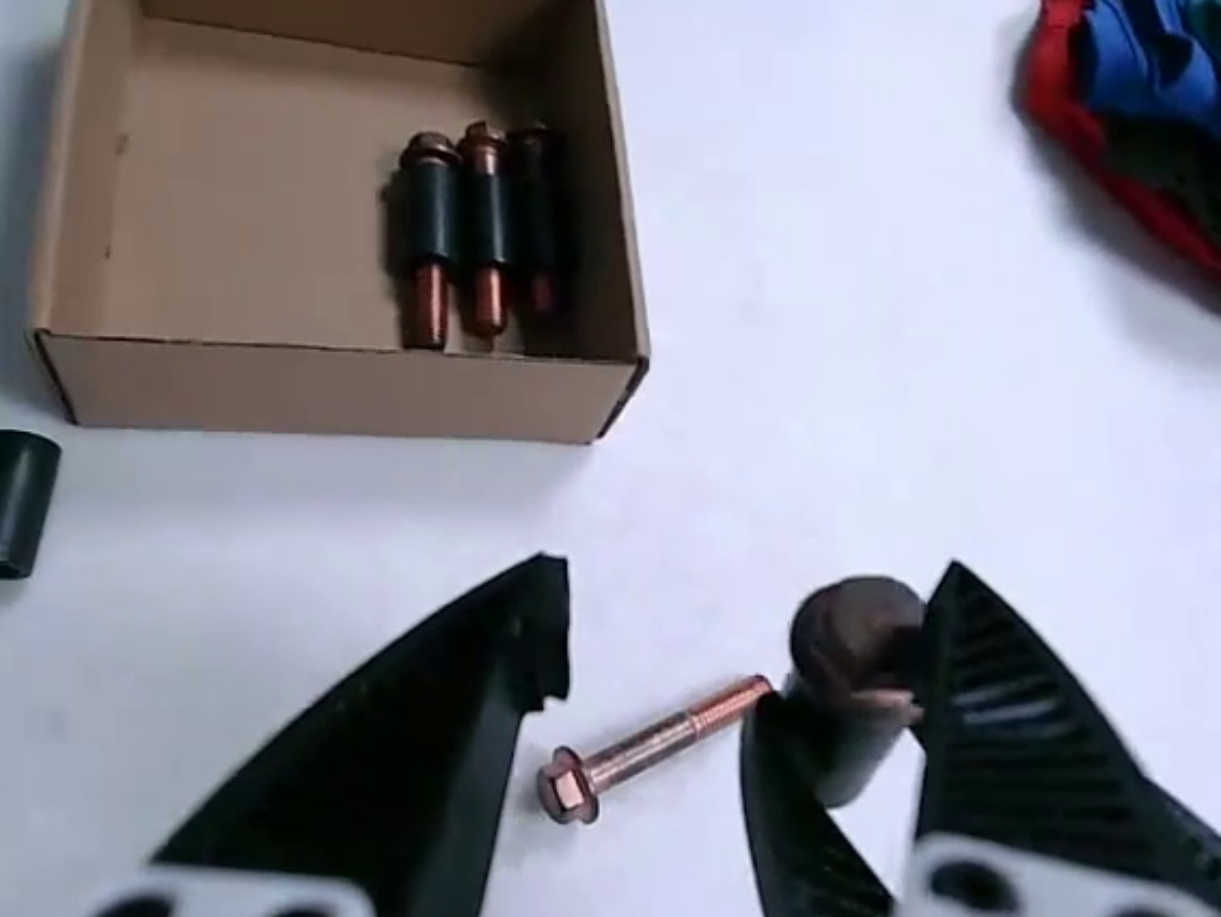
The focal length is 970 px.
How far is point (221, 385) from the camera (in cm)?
25.5
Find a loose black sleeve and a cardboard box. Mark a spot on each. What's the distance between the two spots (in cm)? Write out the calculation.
Loose black sleeve: pixel (7, 503), depth ≈ 24.0 cm
Cardboard box: pixel (337, 385), depth ≈ 26.0 cm
Gap across the image ≈ 8.1 cm
Depth gap = 26.0 - 24.0 = 2.0 cm
Distance = √(gap across the image² + depth gap²) = √(8.1² + 2.0²) = 8.3 cm
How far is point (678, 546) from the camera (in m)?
0.305
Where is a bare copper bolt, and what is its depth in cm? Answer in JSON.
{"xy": [652, 747], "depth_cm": 26.8}
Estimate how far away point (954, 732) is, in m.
0.093
